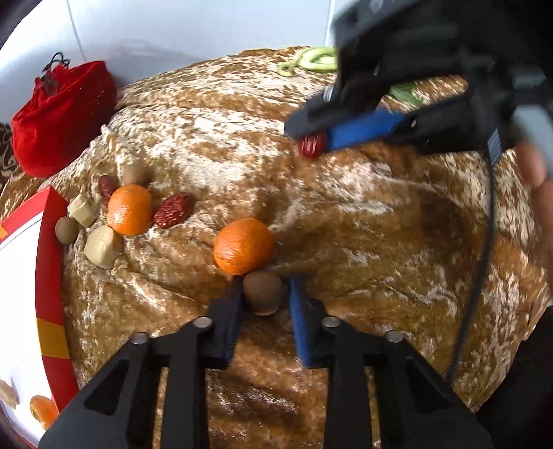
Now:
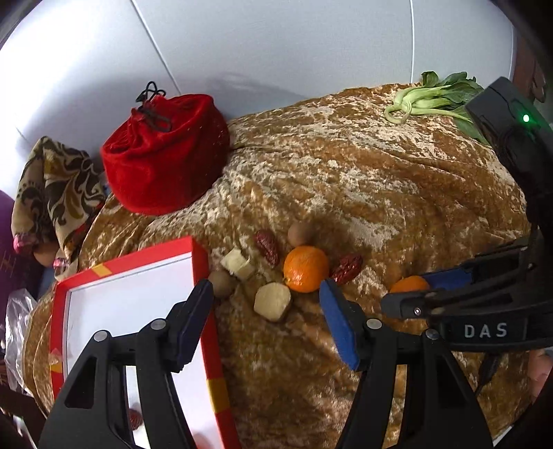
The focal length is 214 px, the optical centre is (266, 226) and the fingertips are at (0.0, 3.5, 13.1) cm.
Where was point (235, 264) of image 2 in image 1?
[73, 208]
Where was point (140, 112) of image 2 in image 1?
[41, 80]
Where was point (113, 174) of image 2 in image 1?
[16, 140]
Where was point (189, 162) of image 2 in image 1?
[67, 121]
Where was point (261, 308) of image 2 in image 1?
[87, 251]
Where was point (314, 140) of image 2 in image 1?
[180, 91]
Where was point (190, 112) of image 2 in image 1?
[78, 76]
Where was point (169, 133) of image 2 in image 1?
[54, 96]
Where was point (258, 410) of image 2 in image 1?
[90, 366]
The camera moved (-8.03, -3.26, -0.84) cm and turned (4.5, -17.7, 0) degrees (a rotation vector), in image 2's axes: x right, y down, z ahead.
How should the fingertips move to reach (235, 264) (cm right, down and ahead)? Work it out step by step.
In image 1: (73, 208)
Lens distortion: too large to triangulate
Estimated depth ≈ 15.8 cm
Right of the camera = (x - centre x) · depth / focal length = (235 - 266) · 15.8 / 214 = -2.3 cm
Down from the camera = (y - centre y) · depth / focal length = (264 - 226) · 15.8 / 214 = 2.8 cm
From the fingertips = (right, down, depth) - fingertips = (-2.3, 2.8, 15.8) - (0.0, 3.5, 13.1) = (-2.3, -0.7, 2.7) cm
Between the fingers? no
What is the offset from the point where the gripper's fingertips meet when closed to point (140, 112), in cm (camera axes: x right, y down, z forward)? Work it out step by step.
In image 1: (41, 80)
Lens distortion: too large to triangulate
Estimated depth ≈ 18.1 cm
Right of the camera ≈ -14.0 cm
Down from the camera ≈ -12.7 cm
From the fingertips = (right, down, depth) - fingertips = (-14.0, -12.7, 18.1) - (0.0, 3.5, 13.1) = (-14.0, -16.2, 5.0) cm
Between the fingers? no
